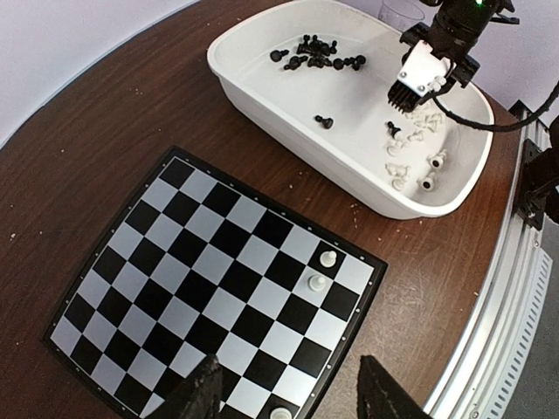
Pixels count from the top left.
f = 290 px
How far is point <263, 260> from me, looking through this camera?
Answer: Around 11.3 in
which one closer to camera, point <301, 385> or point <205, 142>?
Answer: Point <301, 385>
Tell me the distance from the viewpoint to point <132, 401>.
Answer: Around 8.7 in
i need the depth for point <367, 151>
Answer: Around 14.4 in
